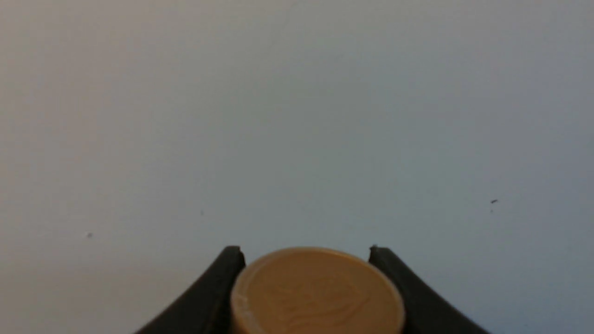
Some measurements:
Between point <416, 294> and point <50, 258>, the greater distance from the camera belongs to point <50, 258>.
